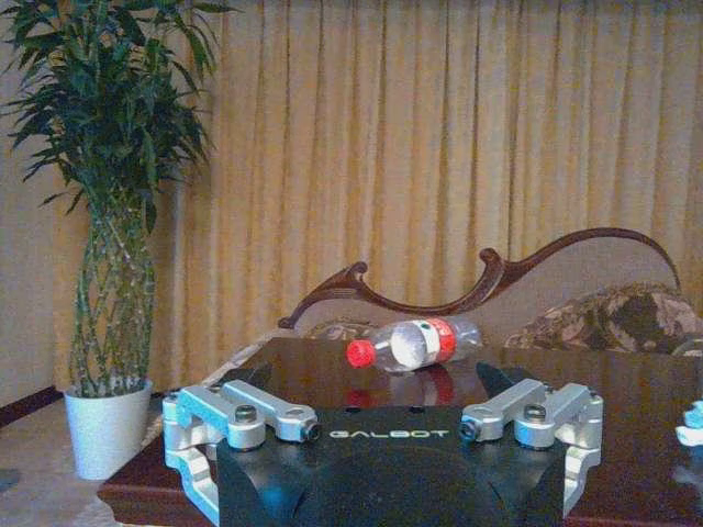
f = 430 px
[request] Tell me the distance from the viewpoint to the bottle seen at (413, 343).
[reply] Roughly 0.56 metres
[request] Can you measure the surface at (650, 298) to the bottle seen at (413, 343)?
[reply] Roughly 1.42 metres
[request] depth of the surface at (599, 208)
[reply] Roughly 2.35 metres
